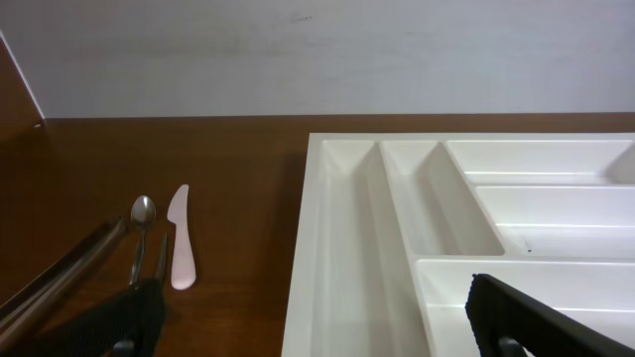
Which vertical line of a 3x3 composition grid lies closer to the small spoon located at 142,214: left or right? Left.
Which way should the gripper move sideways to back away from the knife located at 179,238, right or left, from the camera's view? Right.
